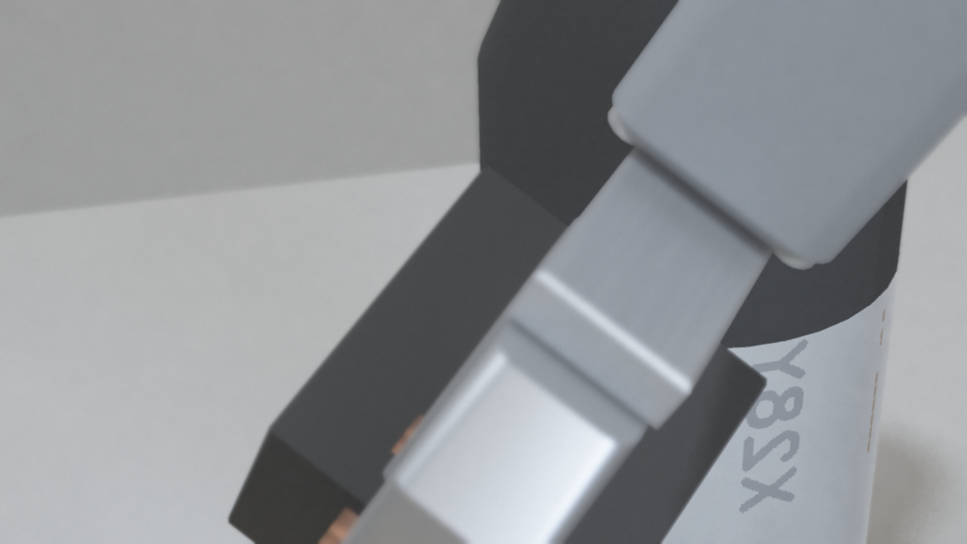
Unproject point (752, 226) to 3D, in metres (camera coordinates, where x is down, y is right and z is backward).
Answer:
(-0.004, 0.024, -0.153)

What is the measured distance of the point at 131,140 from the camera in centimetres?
278.5

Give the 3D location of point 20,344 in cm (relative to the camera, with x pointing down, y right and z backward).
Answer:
(2.4, -15.3, -57.1)

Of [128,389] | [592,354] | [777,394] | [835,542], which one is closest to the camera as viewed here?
[592,354]

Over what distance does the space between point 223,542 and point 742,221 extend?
0.349 meters

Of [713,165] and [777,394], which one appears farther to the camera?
[777,394]

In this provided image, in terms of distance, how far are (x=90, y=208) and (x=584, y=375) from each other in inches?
21.08

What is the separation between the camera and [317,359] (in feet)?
1.836

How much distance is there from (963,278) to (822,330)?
0.325 m

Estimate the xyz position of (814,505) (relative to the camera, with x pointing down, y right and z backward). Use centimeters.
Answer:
(4.2, 5.9, -30.9)

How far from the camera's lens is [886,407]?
530 millimetres

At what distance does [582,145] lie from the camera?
0.898 ft

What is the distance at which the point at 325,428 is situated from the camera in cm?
18.6

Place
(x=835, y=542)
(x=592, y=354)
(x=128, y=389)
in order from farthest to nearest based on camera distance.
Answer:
(x=128, y=389)
(x=835, y=542)
(x=592, y=354)

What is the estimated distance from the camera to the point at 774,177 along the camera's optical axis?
0.485 ft

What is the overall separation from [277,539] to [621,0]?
10.4 cm

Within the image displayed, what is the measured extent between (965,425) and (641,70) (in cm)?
40.0

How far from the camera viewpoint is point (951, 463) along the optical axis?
1.657 ft

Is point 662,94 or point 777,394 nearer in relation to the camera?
point 662,94

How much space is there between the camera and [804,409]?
296 millimetres

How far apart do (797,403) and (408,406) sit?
0.402 feet

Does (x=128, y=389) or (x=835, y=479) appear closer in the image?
(x=835, y=479)

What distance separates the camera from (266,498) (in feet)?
0.669
